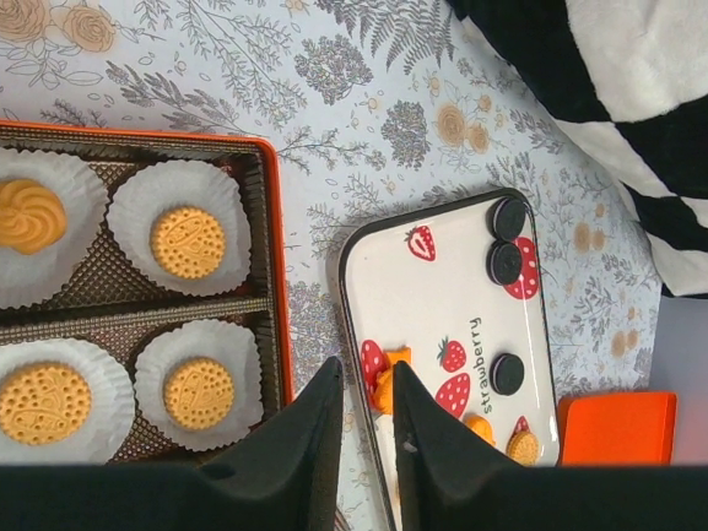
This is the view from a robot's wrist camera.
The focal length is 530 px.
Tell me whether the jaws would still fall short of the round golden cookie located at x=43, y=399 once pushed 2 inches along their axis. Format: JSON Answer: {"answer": true}
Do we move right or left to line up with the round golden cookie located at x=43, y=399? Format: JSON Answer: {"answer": "left"}
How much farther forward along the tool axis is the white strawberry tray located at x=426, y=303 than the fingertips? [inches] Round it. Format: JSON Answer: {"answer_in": 10}
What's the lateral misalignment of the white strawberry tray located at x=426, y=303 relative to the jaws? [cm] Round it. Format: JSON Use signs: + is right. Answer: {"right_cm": 5}
